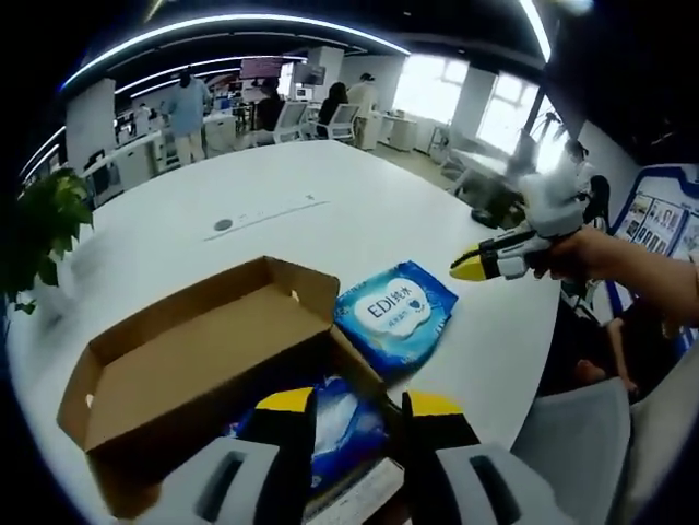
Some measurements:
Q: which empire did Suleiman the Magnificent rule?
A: Suleiman the Magnificent ruled the Ottoman Empire.
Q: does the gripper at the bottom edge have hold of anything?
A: Nothing looks clearly gripped, though a blue-and-white pack is right by its fingers.
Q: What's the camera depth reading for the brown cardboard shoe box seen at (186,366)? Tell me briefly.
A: Roughly 14.8 cm from the viewpoint.
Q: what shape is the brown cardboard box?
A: The cardboard box is rectangular.
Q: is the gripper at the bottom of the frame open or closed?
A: It's open.
